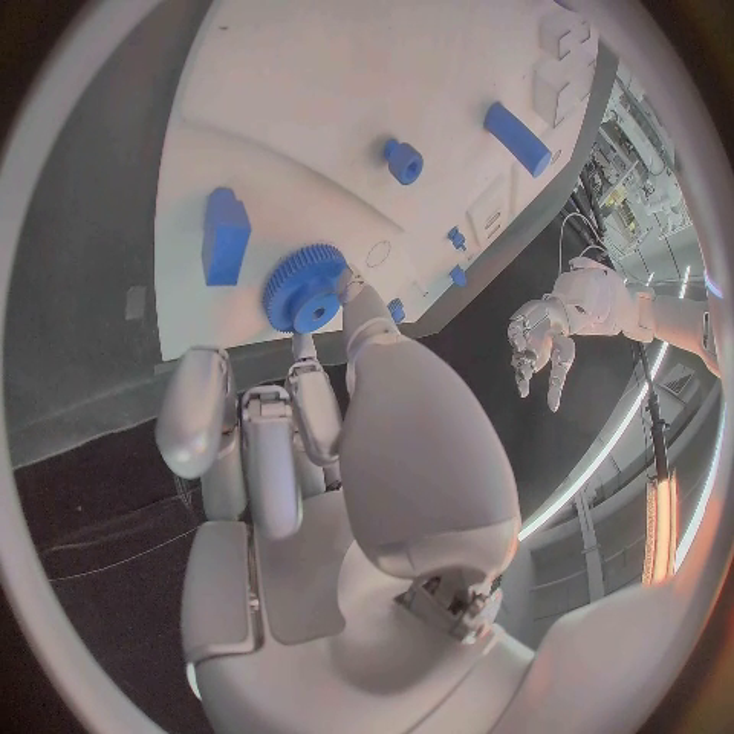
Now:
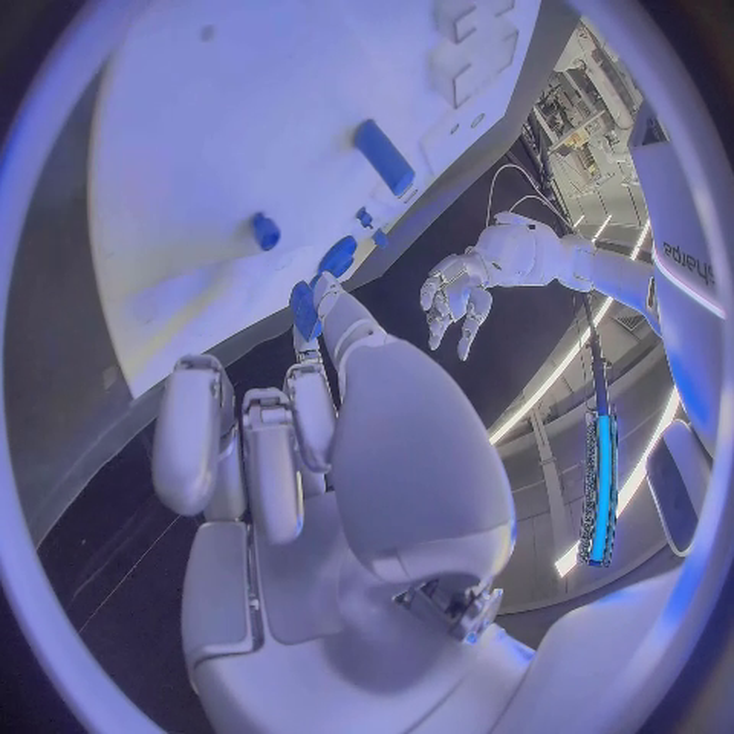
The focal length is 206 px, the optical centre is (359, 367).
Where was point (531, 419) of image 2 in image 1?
[576, 503]
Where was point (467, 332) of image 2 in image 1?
[555, 380]
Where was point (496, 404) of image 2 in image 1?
[546, 482]
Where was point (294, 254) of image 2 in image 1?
[396, 247]
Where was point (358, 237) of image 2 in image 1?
[444, 265]
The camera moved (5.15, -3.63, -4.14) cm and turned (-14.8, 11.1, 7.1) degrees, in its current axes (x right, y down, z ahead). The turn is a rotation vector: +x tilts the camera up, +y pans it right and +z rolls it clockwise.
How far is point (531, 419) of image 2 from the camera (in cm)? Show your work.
Same point in image 1: (576, 503)
Lens distortion: too large to triangulate
Estimated depth ≈ 208.2 cm
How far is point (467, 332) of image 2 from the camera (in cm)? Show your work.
Same point in image 1: (555, 380)
Lens distortion: too large to triangulate
Estimated depth ≈ 29.1 cm
